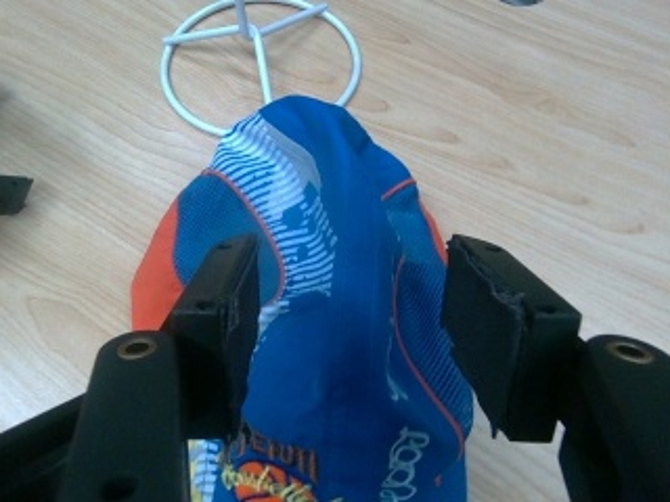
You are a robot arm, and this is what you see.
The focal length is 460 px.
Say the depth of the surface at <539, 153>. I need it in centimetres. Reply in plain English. The surface at <539, 153> sits about 29.3 cm away.
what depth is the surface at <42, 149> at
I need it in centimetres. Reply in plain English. Around 27.6 cm.
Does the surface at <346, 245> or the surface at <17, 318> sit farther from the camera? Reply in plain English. It's the surface at <17, 318>.
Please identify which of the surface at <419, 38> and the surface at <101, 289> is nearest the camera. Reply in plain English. That's the surface at <101, 289>.
